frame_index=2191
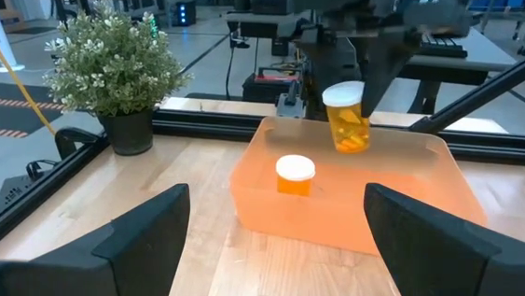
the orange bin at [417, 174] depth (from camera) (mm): 439
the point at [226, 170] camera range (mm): 457
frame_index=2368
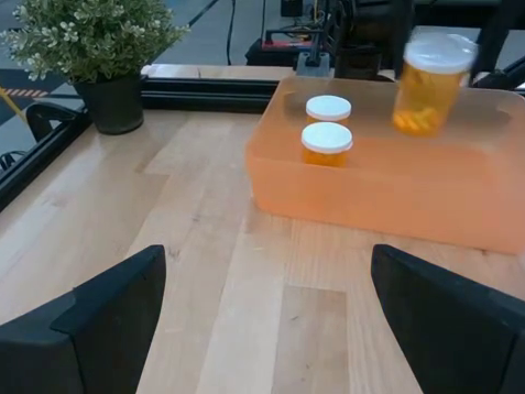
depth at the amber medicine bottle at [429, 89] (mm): 269
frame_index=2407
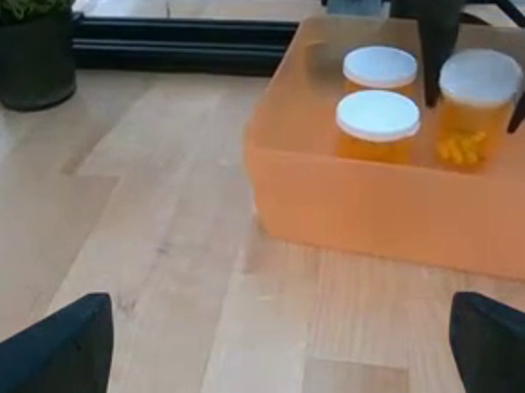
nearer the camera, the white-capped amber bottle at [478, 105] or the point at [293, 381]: point at [293, 381]
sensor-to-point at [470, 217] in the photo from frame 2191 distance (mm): 299
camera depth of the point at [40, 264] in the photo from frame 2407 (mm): 331
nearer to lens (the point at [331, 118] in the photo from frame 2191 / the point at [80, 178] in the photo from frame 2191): point at [331, 118] in the photo from frame 2191
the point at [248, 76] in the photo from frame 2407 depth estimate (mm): 506
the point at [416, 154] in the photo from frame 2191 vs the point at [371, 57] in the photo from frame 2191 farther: point at [416, 154] in the photo from frame 2191
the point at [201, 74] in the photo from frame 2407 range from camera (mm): 511
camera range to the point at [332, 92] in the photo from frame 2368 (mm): 418
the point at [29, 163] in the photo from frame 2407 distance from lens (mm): 410
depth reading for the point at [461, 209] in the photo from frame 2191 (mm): 321
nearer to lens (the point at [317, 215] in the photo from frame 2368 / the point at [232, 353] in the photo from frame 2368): point at [232, 353] in the photo from frame 2368
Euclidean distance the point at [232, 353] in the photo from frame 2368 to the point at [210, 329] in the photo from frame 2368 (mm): 24
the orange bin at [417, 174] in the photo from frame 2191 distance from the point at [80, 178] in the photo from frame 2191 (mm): 487
